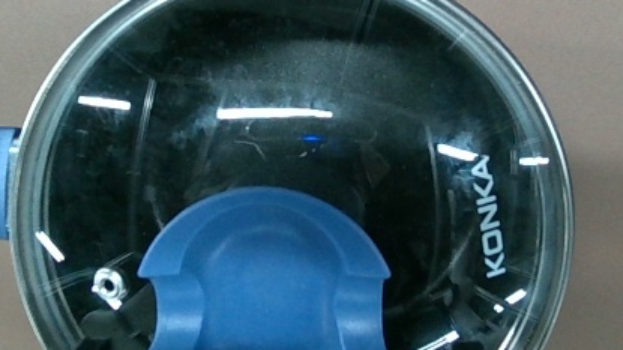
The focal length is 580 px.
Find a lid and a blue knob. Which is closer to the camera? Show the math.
Lid: pixel (332, 96), depth ≈ 17.0 cm
Blue knob: pixel (264, 299), depth ≈ 13.5 cm
Comparison: 13.5 < 17.0
Closer: blue knob
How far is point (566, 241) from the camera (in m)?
0.170
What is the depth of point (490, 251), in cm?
17.3
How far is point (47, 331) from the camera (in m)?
0.183
